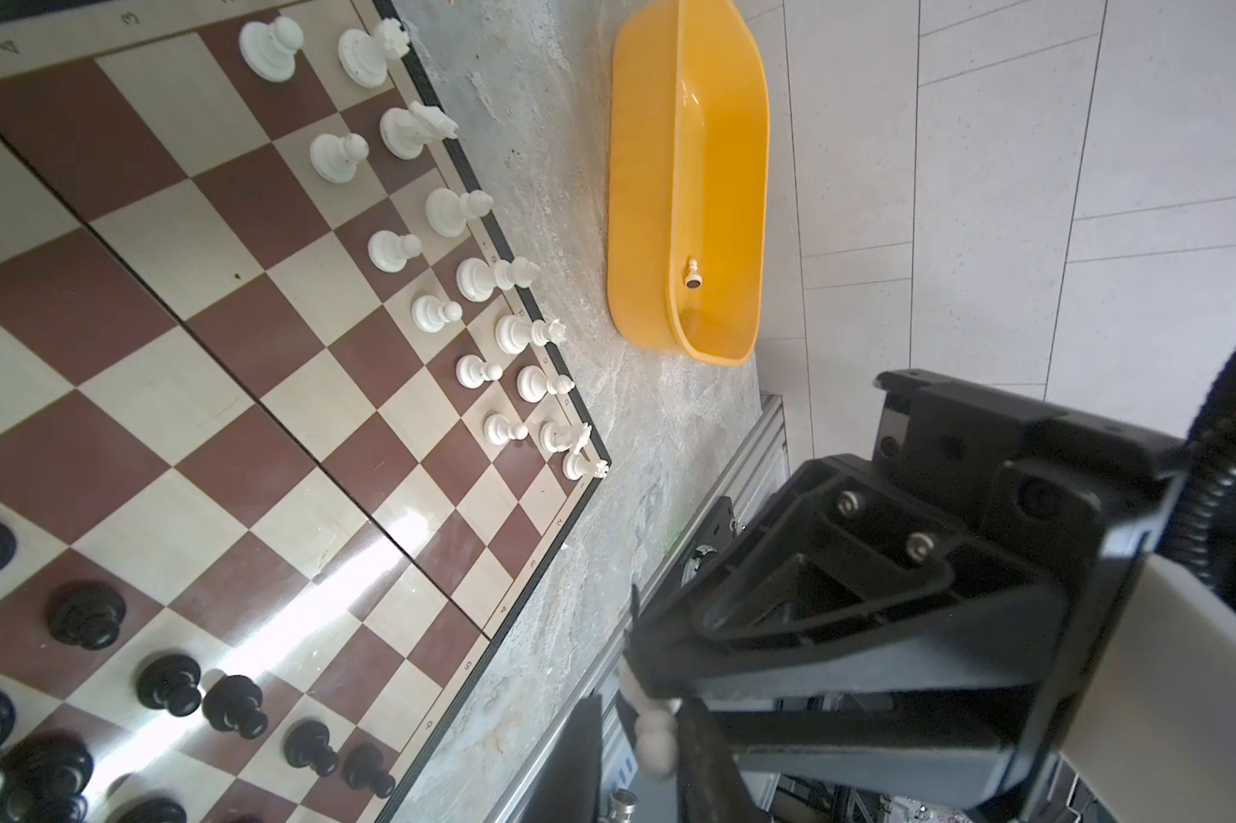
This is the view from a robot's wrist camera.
1. If a hand at the photo's centre reaches for the board at column 228, row 451, does it go right or left?
left
2. From the viewpoint of someone looking out from the camera, is the board at column 228, row 451 on their right or left?
left
